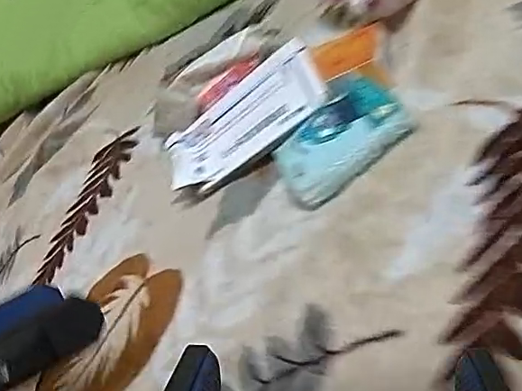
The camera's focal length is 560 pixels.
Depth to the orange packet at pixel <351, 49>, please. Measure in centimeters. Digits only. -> 34.2
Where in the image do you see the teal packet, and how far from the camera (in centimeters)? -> <346, 139>, 29.8 centimeters
